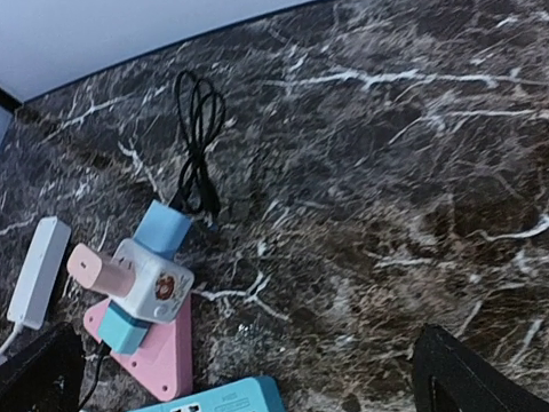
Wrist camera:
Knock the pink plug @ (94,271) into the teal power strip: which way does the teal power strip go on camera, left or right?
Right.
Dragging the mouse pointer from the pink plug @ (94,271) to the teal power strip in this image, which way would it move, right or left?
Right.
